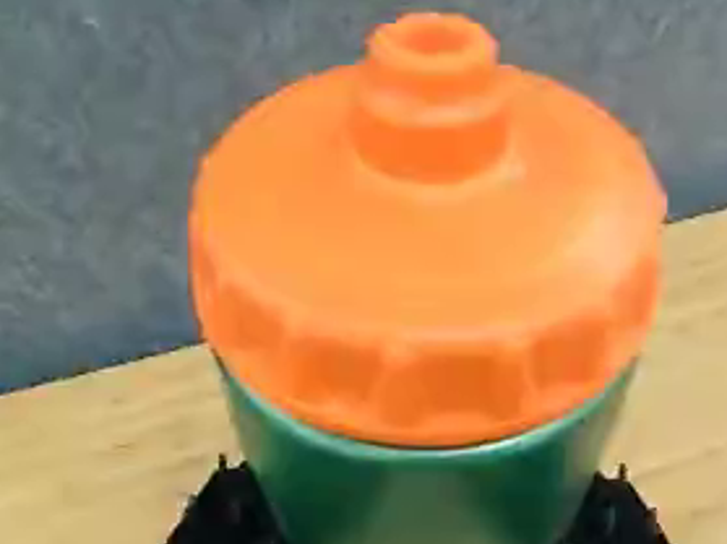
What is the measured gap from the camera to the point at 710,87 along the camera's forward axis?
0.350 metres

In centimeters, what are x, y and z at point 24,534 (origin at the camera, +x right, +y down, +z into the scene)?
(-15.8, 12.4, 29.2)

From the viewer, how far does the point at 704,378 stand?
30.6 centimetres

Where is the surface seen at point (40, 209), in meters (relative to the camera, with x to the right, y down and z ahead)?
(-0.150, -0.027, 0.310)

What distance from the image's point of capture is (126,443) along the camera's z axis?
0.321 metres

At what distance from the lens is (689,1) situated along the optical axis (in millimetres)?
311

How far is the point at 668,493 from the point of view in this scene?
26.6 cm

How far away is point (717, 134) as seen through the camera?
0.375 metres

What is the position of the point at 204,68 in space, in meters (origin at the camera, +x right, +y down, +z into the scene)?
(-0.067, -0.086, 0.285)

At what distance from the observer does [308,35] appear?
0.284 meters

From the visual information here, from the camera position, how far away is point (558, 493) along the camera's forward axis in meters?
0.089

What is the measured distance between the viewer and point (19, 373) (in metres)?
0.374

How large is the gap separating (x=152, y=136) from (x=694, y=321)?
296 millimetres
